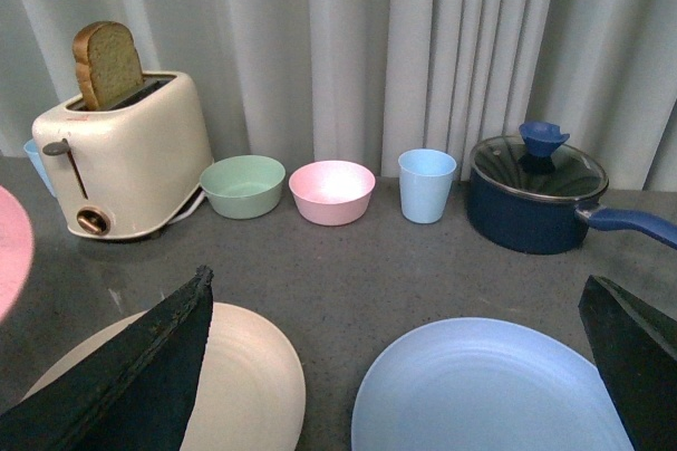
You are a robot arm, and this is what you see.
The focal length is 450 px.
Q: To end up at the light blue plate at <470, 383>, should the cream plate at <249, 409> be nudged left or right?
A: Right.
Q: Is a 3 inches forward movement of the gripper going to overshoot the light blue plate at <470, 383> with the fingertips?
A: Nope.
